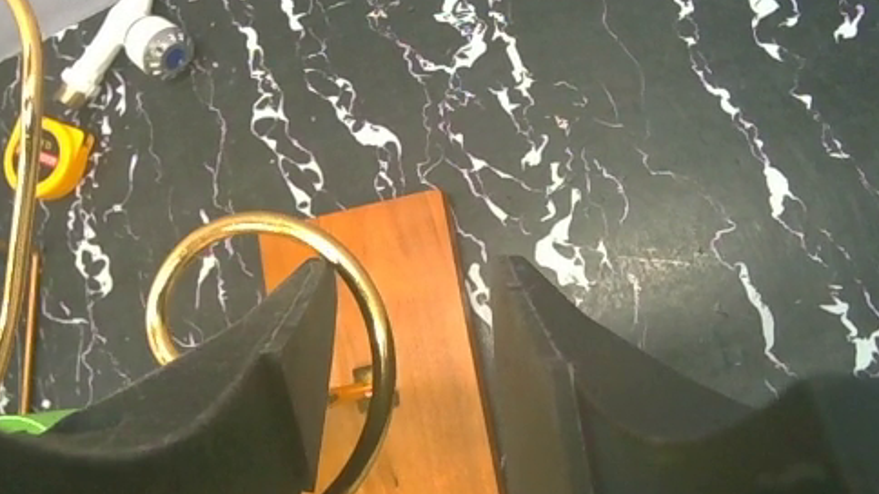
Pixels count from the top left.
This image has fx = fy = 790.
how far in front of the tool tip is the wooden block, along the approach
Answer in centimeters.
6.2 cm

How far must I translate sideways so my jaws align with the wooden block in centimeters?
0.6 cm right

